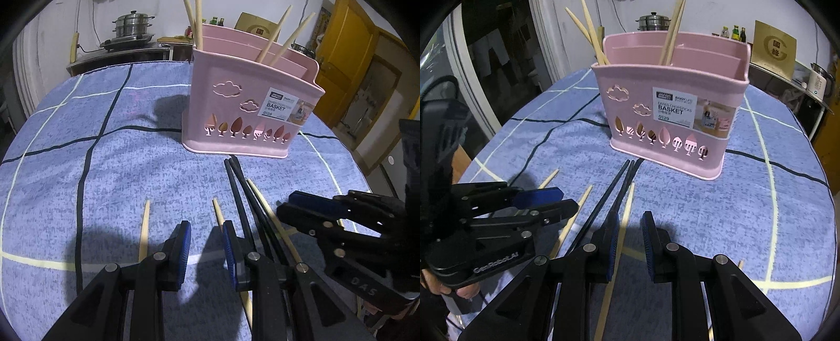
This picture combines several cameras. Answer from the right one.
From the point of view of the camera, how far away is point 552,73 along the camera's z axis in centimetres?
96.2

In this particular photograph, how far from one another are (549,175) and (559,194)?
0.047 metres

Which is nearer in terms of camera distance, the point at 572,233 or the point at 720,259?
the point at 720,259

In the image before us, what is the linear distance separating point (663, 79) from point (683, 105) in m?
0.027

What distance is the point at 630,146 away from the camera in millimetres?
195

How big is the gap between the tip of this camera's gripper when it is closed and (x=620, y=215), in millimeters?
22

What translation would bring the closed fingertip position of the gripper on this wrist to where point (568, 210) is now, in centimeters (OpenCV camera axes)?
(-5.8, -0.4, 1.3)

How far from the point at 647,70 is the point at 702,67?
0.060 m

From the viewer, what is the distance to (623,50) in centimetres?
14.1

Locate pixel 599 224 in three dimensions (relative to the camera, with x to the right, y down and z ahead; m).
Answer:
(-0.027, 0.045, 0.146)

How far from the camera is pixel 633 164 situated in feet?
0.606

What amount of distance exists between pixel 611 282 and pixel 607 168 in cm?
12.2

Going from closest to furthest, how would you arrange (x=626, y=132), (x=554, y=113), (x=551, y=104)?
1. (x=626, y=132)
2. (x=554, y=113)
3. (x=551, y=104)

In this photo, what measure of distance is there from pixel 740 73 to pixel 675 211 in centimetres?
14.3

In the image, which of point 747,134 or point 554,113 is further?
point 554,113

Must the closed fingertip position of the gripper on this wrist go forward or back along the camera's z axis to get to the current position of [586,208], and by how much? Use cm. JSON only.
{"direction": "forward", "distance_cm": 3.0}

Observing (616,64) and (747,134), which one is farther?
(747,134)

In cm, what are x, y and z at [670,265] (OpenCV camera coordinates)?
(2.1, 4.4, 6.9)

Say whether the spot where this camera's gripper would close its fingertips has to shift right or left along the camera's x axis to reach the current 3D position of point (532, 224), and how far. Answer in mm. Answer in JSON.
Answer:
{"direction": "left", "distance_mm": 71}

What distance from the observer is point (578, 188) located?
17.5 centimetres

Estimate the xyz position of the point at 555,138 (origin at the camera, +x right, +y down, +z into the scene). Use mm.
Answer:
(-118, -60, 237)

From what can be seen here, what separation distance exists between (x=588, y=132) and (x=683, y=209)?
6.85 inches

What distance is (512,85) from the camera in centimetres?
221.0

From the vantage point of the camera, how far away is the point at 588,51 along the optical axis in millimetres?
936

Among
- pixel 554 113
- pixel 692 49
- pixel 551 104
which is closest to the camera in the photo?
pixel 692 49

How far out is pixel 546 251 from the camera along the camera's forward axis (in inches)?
5.25

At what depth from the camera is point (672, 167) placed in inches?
6.88
